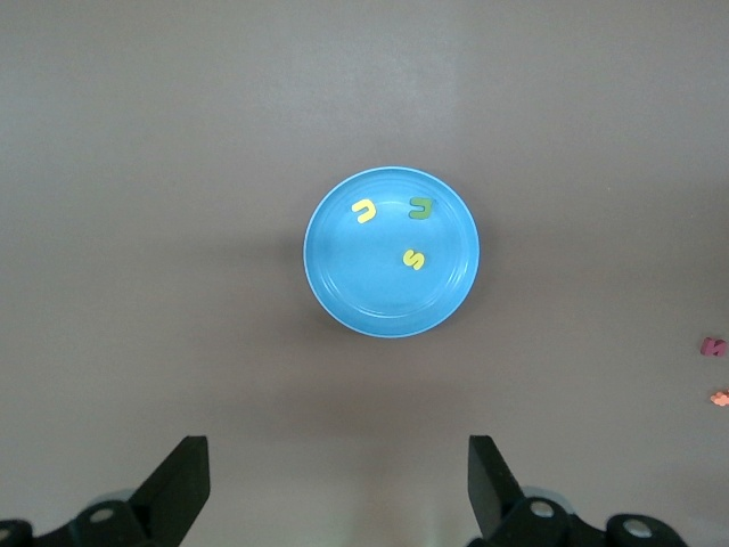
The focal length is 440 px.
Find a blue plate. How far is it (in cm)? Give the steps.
Location: (391, 242)
Edges: (304, 251), (478, 251)
Span in the image = 478 - 304 = 174 px
True span ≈ 19.7 cm
Depth = focal length × true span / span in the image = 440 × 19.7 / 174 = 49.8 cm
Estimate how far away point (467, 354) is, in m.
0.557
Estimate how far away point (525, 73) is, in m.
0.470
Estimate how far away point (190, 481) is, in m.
0.136
